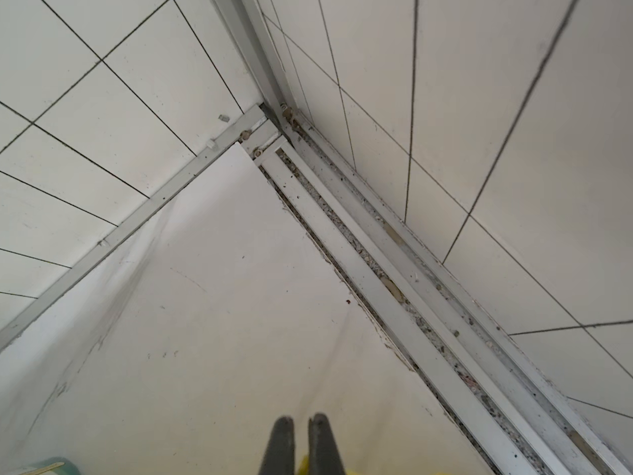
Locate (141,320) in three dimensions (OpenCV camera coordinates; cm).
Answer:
(-18.7, 8.3, 35.0)

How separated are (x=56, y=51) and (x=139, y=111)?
0.274 feet

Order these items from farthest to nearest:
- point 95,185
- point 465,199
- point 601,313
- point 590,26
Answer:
point 95,185
point 465,199
point 601,313
point 590,26

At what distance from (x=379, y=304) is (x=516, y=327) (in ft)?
0.367

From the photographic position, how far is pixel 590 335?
0.620 ft

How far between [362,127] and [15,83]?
0.908 ft

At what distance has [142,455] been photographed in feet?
1.013

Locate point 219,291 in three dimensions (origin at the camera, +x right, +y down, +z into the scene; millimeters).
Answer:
(-101, 52, 342)

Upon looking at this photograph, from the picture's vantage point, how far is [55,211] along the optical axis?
348 millimetres

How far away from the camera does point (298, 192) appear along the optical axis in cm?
37.5

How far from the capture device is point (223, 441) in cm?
29.8

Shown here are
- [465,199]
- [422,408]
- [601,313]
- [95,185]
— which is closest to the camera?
[601,313]

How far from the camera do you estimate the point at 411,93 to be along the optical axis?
0.183 meters

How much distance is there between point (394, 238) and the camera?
1.186ft

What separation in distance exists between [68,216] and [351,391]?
1.138 ft

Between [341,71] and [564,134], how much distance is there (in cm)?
16.4

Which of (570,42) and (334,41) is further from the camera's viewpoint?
(334,41)

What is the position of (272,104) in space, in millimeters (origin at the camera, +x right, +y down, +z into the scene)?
(-55, -150, 405)

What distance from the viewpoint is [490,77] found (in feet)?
0.429

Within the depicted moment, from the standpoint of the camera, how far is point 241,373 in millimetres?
313

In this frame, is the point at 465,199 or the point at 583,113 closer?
the point at 583,113

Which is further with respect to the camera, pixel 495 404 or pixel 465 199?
pixel 495 404

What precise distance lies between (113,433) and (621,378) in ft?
1.323
